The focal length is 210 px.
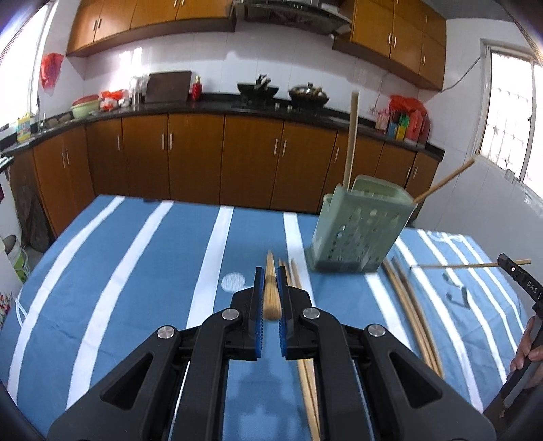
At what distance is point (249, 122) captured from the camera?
122.0 cm

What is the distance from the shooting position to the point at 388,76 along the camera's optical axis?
4.966ft

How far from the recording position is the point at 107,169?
122.6 cm

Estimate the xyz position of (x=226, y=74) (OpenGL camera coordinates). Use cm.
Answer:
(-37.7, 125.5, -145.4)

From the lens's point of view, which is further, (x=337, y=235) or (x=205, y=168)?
(x=205, y=168)

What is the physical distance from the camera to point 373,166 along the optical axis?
146.4cm

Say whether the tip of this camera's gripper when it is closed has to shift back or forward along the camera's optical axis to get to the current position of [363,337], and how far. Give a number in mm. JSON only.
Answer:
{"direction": "back", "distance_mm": 70}

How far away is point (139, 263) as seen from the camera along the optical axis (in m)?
0.265

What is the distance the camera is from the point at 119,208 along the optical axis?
364 millimetres

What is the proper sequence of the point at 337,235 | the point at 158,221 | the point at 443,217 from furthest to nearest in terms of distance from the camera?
the point at 443,217, the point at 158,221, the point at 337,235

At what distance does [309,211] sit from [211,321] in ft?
5.304

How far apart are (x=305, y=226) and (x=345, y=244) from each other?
0.442 ft

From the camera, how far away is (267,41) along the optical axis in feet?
4.318

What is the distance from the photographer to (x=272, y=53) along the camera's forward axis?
138.4 centimetres

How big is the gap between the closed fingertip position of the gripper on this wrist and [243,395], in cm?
14.0

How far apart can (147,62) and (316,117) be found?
161.5 centimetres

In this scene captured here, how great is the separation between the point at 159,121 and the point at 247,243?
123.8cm

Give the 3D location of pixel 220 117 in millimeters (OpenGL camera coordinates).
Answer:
(-313, 646, -1177)

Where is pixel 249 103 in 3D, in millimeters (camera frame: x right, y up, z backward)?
(-160, 865, -1385)

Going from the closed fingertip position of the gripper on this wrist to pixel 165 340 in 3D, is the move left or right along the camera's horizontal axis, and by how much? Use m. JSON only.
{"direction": "left", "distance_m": 0.036}

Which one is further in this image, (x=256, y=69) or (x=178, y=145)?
(x=256, y=69)

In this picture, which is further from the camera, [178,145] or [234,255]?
[178,145]

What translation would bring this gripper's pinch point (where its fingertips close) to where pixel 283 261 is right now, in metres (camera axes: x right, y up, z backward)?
(0.021, -0.030, -0.195)

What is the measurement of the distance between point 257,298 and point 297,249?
0.894ft

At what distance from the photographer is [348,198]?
0.240 metres

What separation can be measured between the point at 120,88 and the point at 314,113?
1831 mm

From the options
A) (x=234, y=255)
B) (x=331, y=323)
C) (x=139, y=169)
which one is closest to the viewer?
(x=331, y=323)
